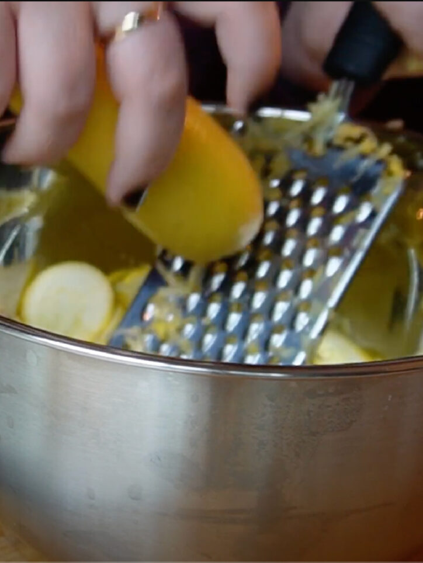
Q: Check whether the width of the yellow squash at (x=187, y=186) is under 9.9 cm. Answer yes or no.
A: yes
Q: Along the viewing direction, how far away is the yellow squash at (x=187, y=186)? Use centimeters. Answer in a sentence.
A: Judging by eye, the yellow squash at (x=187, y=186) is 36.8 cm from the camera.
